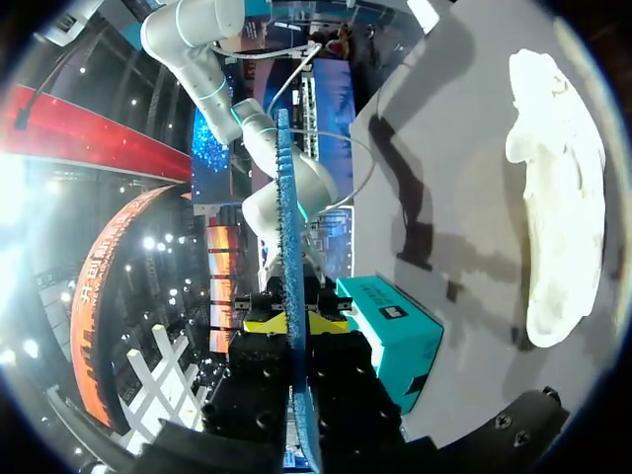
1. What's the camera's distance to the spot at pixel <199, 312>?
571.5 cm
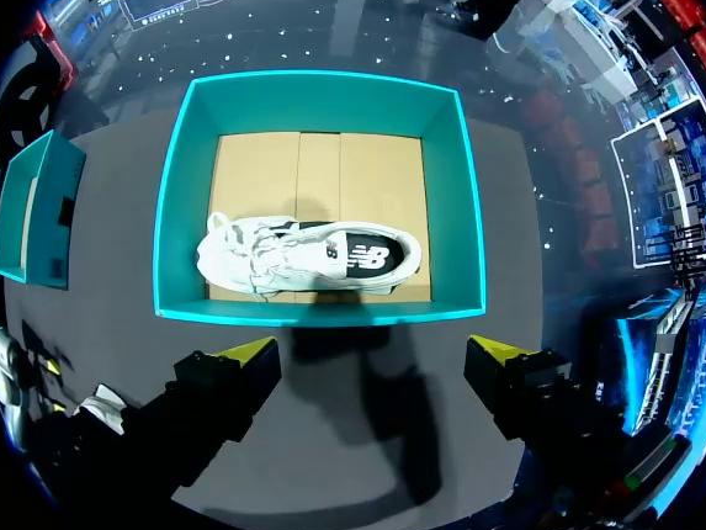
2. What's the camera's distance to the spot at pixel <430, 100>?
30.9 cm
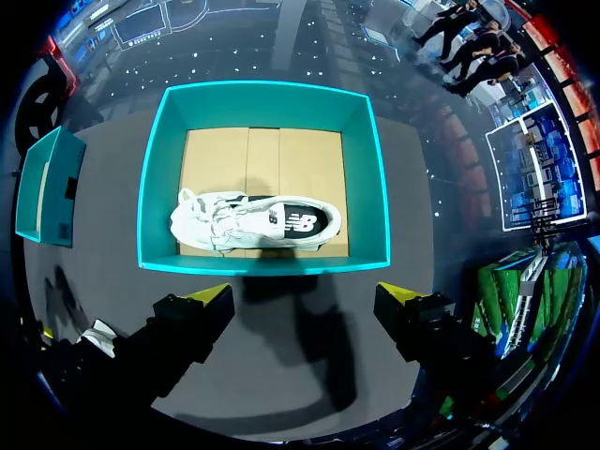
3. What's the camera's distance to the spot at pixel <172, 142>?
29.5 cm
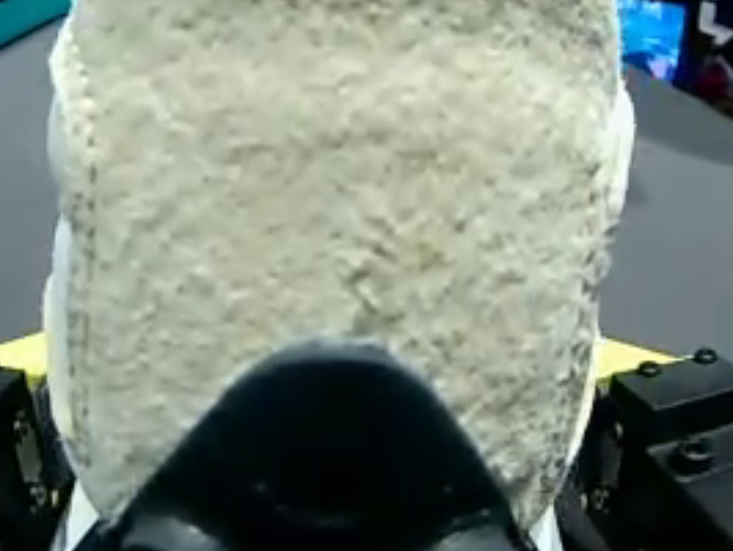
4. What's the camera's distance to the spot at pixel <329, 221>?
5.3 cm
